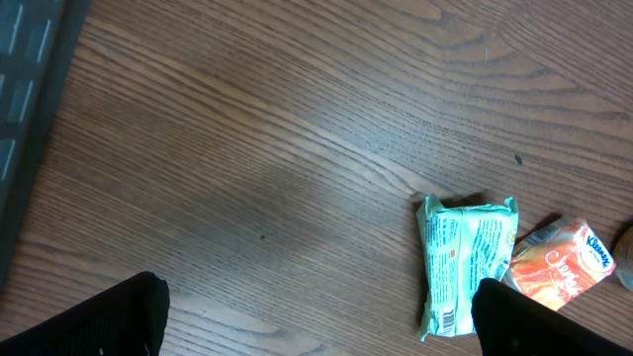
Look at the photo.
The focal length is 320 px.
| depth to the spot at pixel 606,168 | 275 mm |
| the spot at pixel 548,298 depth value | 251 mm |
| range to the spot at pixel 130,33 | 229 mm |
| d(the spot at pixel 130,33, the spot at pixel 48,307) | 218 mm |
| depth to the spot at pixel 401,234 | 265 mm |
